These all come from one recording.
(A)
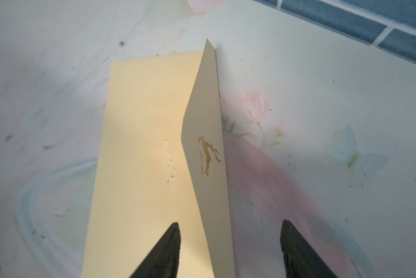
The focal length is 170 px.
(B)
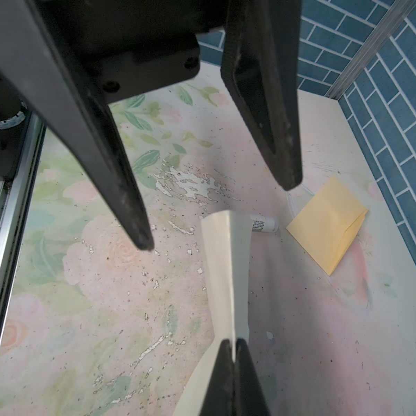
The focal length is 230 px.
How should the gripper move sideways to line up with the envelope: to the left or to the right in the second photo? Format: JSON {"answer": "right"}
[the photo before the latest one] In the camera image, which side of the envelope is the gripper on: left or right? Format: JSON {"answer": "right"}
